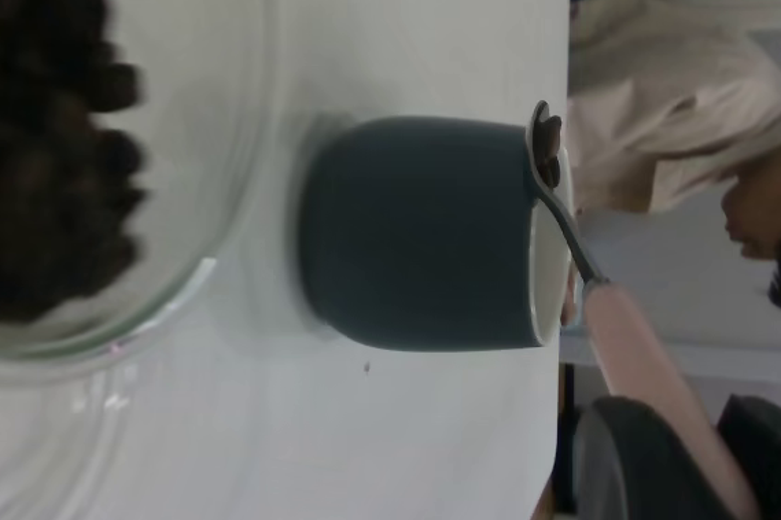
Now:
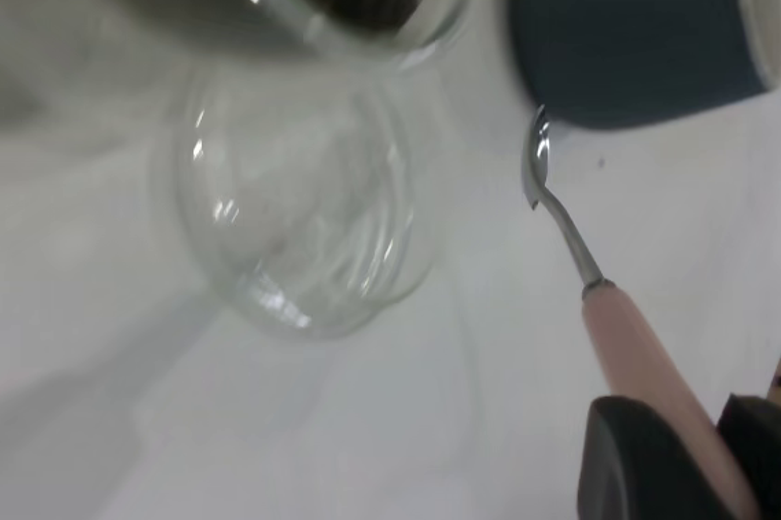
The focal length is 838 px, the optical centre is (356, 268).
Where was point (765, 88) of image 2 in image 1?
[537, 344]
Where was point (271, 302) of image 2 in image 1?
out of view
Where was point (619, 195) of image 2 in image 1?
[382, 397]
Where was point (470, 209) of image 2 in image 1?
[212, 409]
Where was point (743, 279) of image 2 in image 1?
[487, 484]
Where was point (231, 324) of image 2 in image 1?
out of view
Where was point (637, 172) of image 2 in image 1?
[405, 373]
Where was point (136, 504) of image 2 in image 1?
out of view
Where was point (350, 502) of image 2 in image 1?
out of view
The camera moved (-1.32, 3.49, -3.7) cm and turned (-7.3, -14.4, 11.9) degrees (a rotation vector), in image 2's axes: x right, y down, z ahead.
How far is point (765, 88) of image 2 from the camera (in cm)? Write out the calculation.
In image 1: (537, 344)
Lens distortion: small
With the camera's turn undone = (537, 344) rotated by (7.3, 14.4, -11.9) degrees = (776, 173)
Shift in y = 173 - 88 = 85 px
Pixels from centre = 173 - 268 = -95 px
Depth = (focal length × move down - pixels from centre × move ahead) / shift = (838 × 3.49 - (-95) × (-3.7)) / 85 = (2924.62 - 351.5) / 85 = 2573.12 / 85 = 30.3 cm
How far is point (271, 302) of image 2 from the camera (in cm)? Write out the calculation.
In image 1: out of view, so can't triangulate
Estimated depth ≈ 23.1 cm
